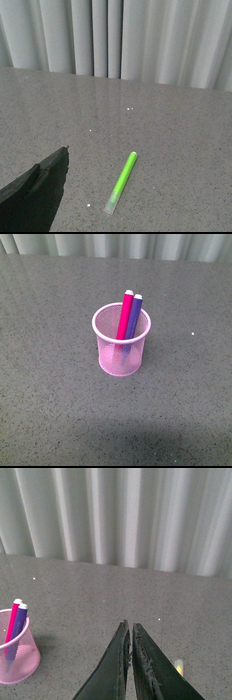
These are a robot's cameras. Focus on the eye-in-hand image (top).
the green marker at pixel (x=121, y=181) depth value (m)	0.353
the green marker at pixel (x=121, y=181) lateral side vs the fingertips	left
required vertical TCP shift to the green marker at pixel (x=121, y=181), wrist frame (m)	0.210 down
